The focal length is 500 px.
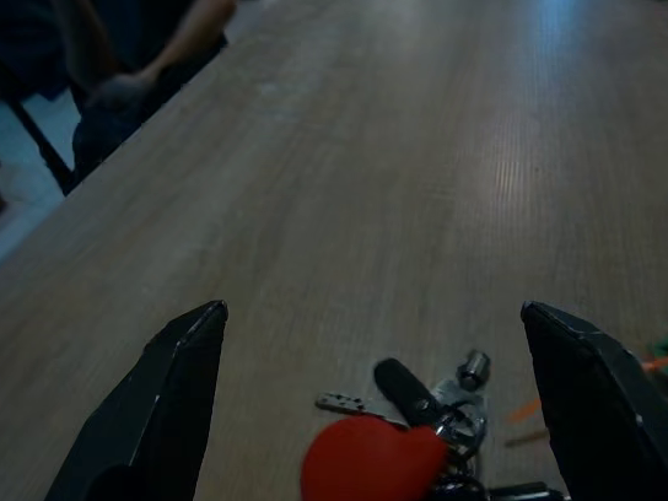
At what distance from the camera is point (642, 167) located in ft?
0.977

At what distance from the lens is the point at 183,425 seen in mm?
79

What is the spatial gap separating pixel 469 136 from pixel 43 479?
305mm

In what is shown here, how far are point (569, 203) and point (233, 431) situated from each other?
0.215 meters

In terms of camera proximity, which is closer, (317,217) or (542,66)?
(317,217)

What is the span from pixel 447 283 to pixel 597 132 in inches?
6.88

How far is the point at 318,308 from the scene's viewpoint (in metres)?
0.247

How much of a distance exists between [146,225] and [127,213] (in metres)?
0.024

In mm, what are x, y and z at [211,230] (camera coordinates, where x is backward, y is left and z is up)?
(-303, 73, 12)

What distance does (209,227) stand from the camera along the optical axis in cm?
30.5

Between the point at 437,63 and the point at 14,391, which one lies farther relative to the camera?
the point at 437,63

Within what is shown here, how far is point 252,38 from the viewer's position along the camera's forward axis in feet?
1.815

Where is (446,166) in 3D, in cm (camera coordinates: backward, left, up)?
(-32.2, -7.2, 5.4)

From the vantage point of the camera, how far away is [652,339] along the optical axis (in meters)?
0.210

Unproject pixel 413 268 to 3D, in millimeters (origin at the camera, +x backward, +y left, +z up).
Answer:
(-259, -41, -9)

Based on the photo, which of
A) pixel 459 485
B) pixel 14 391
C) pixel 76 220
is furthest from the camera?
pixel 76 220

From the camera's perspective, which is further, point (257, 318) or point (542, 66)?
point (542, 66)

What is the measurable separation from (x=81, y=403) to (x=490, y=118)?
309mm

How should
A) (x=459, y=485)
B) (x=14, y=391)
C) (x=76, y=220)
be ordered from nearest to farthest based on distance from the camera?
1. (x=459, y=485)
2. (x=14, y=391)
3. (x=76, y=220)

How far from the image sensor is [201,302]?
0.258 meters

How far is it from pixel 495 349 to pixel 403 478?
80 millimetres

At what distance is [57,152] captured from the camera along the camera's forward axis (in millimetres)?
985

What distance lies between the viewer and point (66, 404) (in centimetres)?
22.2
